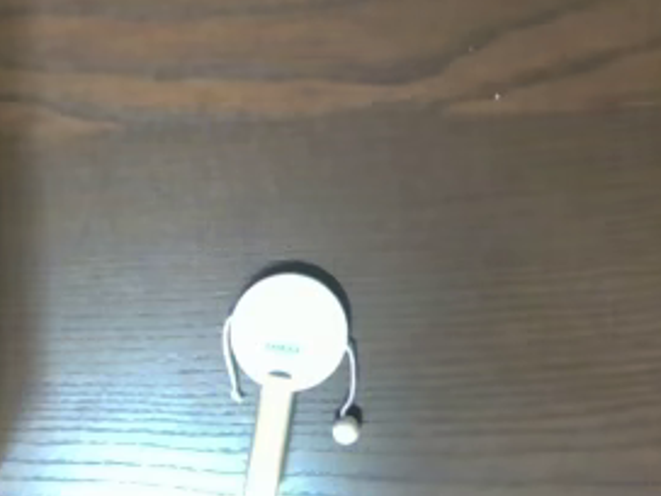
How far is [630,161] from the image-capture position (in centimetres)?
33.9

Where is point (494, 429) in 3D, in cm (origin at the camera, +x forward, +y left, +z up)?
(35.3, -7.1, -7.9)

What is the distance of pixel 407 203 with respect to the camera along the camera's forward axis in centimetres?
34.3

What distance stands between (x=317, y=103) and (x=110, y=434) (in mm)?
176

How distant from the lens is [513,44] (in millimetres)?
335

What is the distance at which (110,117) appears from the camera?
342mm

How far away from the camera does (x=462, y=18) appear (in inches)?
13.17

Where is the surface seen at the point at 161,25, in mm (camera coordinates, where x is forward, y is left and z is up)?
(337, 74, 97)

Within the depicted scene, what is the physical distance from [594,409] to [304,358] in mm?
128

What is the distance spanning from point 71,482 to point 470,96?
0.819 ft

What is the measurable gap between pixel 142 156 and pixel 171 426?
122mm

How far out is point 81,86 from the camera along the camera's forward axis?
34.1 cm

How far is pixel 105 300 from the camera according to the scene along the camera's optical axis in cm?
35.1

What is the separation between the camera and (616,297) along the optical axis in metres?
0.34

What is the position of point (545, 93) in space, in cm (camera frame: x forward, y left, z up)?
(33.7, -9.0, 6.6)

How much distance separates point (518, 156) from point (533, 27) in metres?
0.05

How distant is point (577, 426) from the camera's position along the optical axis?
352mm

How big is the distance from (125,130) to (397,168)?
0.395 feet
